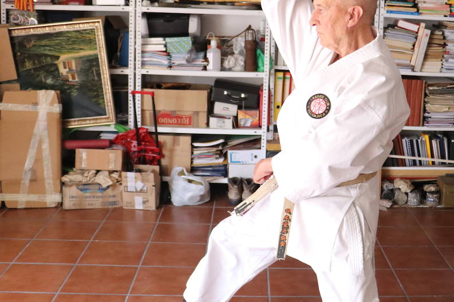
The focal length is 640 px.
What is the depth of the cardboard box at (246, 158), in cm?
482.0
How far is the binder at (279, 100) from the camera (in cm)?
484.0
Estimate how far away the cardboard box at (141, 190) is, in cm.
446.9
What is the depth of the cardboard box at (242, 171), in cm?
484.8
